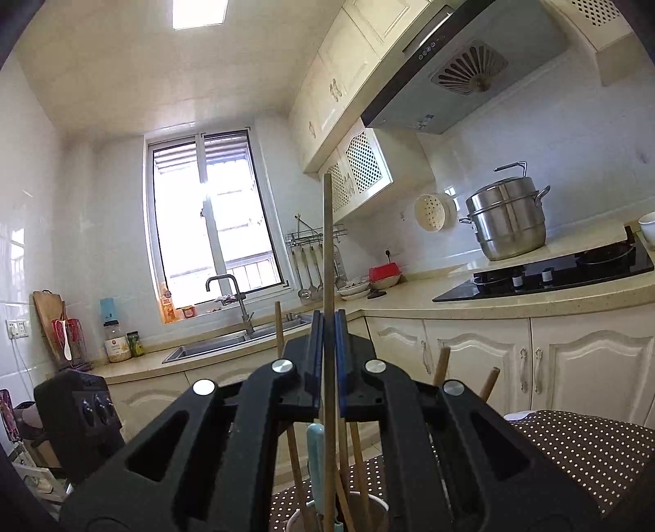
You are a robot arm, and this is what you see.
1. For this image, determine the depth of the pale worktop at [533, 299].
0.4 m
2. What distance is the tall tap from the camera at?
1.4 m
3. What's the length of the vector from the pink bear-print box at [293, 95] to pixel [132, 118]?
Can't see any pink bear-print box
4. Where in the image do you see the steel pot, and how far from the camera (in m)?
[508, 221], 0.6 m
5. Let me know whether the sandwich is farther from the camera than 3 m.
Can't see any sandwich
